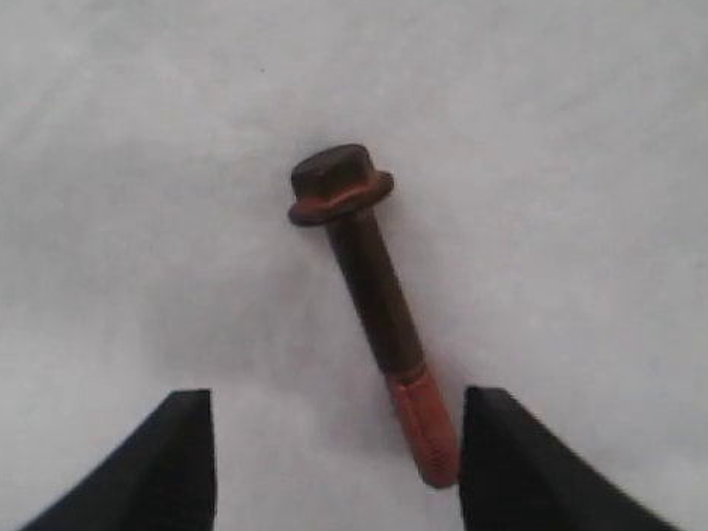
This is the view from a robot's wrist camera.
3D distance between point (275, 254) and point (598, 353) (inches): 2.7
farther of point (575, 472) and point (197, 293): point (197, 293)
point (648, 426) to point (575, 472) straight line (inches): 3.0
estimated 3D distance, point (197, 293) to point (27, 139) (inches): 1.7
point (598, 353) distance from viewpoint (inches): 6.1
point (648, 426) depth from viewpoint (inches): 6.3
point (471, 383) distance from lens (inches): 6.2
